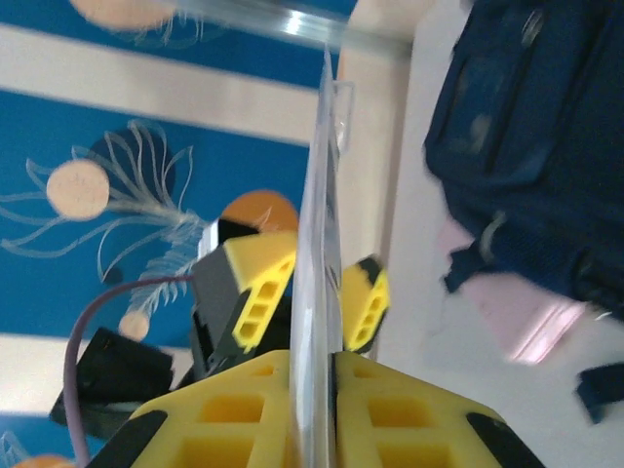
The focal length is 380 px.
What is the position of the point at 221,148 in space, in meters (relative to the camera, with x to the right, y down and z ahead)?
(-0.166, -0.161, 0.721)

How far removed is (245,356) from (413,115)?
23.96 inches

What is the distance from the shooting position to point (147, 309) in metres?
0.656

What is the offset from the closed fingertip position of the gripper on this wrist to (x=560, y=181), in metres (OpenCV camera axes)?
(0.148, -0.065, 0.134)

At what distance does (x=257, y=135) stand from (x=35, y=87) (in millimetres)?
391

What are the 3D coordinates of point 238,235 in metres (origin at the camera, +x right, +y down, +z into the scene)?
(-0.055, 0.001, 0.294)

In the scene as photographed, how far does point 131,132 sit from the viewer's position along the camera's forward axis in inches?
27.09

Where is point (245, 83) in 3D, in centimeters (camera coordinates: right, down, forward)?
(-12.6, -29.1, 73.8)

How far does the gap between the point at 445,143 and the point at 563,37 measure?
134 mm

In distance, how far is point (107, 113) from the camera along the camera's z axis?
682 millimetres

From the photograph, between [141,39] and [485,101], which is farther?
[141,39]

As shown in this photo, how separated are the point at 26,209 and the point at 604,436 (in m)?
0.811

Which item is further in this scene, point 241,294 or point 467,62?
point 467,62

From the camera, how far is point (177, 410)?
0.064 metres

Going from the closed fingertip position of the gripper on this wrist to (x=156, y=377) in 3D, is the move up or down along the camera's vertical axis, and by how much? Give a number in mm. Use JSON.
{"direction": "down", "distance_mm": 65}

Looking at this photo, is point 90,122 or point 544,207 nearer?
point 544,207

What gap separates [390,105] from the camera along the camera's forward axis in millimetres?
805

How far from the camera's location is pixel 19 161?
2.127ft

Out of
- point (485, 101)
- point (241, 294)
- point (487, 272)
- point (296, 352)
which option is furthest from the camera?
point (487, 272)

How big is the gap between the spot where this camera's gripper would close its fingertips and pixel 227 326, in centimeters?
10.5

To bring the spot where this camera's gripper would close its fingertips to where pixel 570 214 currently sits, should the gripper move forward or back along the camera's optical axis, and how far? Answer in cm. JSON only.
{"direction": "forward", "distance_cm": 13.0}

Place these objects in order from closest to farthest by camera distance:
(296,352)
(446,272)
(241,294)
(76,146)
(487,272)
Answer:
(296,352) < (241,294) < (487,272) < (446,272) < (76,146)

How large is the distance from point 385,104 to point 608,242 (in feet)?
2.105

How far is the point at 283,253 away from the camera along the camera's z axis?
19.6cm

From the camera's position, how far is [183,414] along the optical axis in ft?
0.206

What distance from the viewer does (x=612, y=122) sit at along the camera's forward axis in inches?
8.11

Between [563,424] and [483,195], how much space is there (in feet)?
0.659
